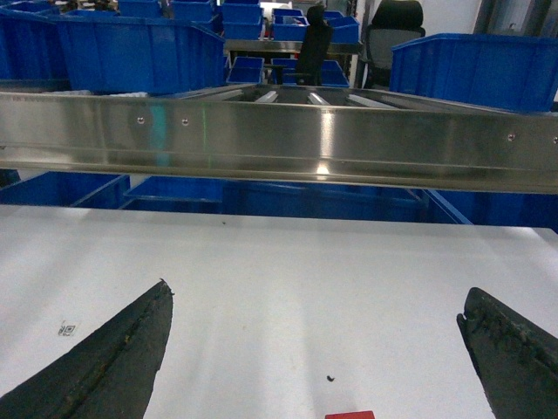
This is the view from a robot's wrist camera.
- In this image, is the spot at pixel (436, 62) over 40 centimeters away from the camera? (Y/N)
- Y
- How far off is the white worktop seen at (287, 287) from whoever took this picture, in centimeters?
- 40.9 centimeters.
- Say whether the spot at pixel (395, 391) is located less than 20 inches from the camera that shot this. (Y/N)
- Y
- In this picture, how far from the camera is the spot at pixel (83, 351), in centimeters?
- Its depth is about 7.0 centimeters.
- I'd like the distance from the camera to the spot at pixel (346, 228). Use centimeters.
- Roughly 52.6 centimeters.
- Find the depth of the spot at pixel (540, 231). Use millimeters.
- The spot at pixel (540, 231) sits about 542 millimeters away.
